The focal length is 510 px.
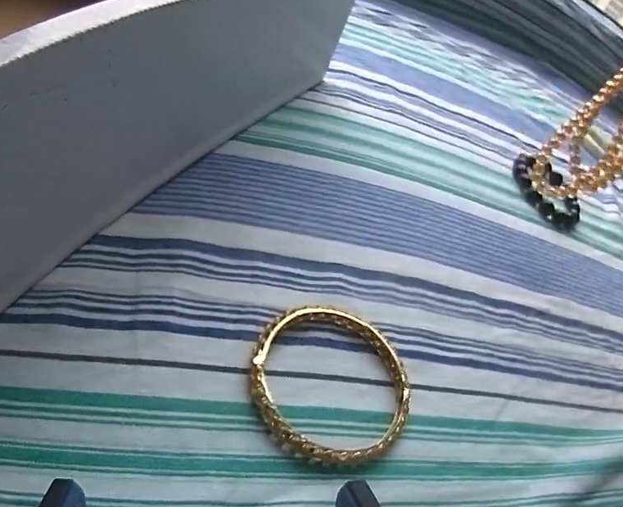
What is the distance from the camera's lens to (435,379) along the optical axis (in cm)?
21.5

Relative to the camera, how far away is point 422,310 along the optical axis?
0.785 ft

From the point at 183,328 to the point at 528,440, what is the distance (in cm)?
16.7

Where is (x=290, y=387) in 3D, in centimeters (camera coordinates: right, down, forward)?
(-0.8, 5.0, 18.6)

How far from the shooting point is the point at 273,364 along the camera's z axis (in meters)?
0.19

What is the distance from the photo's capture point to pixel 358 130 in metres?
0.33

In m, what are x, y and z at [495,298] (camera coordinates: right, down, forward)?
(0.103, 0.021, 0.268)

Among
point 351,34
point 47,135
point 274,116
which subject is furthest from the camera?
point 351,34

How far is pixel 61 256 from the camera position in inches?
7.18

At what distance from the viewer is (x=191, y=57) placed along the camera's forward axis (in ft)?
0.62

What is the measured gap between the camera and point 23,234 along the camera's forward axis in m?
0.15

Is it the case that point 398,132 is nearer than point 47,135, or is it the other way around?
point 47,135

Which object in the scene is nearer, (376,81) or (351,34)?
(376,81)

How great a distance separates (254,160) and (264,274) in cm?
8.0

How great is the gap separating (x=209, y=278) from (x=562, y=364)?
0.654 feet

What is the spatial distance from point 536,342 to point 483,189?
123mm

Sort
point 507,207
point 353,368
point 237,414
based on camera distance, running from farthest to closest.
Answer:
point 507,207 → point 353,368 → point 237,414

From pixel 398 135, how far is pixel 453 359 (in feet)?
0.57

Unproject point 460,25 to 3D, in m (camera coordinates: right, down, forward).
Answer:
(0.217, -0.321, 0.635)

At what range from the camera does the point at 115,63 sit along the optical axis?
0.15m

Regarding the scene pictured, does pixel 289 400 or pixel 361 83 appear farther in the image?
pixel 361 83

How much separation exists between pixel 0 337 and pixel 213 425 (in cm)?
8.5

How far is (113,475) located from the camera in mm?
140
